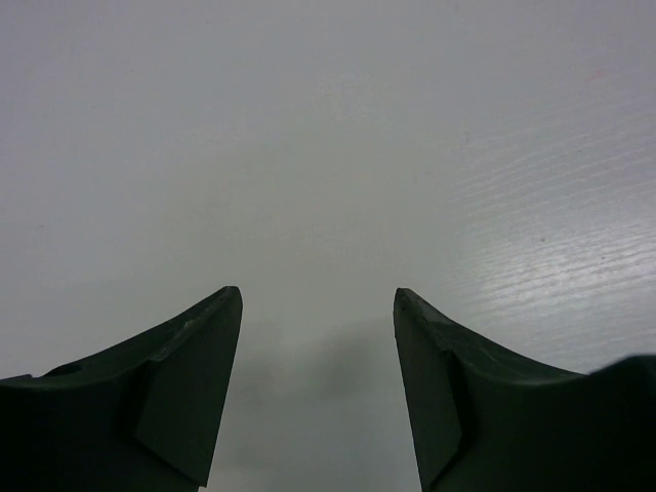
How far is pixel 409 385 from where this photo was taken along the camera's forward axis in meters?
0.121

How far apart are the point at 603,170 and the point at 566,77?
56 mm

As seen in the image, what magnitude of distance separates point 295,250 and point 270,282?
24 mm

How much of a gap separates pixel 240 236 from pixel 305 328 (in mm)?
70

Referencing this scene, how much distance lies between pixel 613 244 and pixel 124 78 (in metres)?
0.335

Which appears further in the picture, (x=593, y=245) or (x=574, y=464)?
(x=593, y=245)

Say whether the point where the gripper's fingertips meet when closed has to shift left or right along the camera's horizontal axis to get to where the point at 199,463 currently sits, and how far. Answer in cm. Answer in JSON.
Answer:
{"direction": "left", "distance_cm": 2.9}

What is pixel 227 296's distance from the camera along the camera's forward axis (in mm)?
136

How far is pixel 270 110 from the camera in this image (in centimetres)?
25.8

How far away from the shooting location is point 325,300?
0.732ft

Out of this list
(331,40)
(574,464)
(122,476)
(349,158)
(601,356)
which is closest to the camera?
(574,464)

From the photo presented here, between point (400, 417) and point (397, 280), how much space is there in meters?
0.070

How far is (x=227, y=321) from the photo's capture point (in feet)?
0.442

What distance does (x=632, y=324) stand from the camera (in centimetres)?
18.2

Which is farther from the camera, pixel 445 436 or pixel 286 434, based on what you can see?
pixel 286 434

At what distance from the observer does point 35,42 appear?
1.092ft

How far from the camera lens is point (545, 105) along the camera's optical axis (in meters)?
0.212

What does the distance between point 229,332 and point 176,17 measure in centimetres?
27.1

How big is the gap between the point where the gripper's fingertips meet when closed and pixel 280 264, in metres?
0.089

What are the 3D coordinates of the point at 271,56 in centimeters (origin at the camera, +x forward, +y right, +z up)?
(26.7, -4.0, 13.0)

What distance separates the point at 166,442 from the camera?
0.087 metres

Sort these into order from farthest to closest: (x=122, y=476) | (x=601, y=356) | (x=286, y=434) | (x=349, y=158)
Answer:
(x=349, y=158) > (x=286, y=434) > (x=601, y=356) > (x=122, y=476)

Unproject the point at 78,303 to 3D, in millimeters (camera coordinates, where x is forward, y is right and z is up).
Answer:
(267, -170, -35)

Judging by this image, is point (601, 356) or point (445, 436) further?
point (601, 356)

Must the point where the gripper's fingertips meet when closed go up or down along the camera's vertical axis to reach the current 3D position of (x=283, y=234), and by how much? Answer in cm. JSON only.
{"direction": "up", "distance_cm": 2.7}

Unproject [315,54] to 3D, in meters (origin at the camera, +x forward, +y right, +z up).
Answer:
(0.258, -0.010, 0.127)

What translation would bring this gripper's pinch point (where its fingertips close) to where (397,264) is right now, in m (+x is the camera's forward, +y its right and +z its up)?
(0.067, 0.042, 0.009)
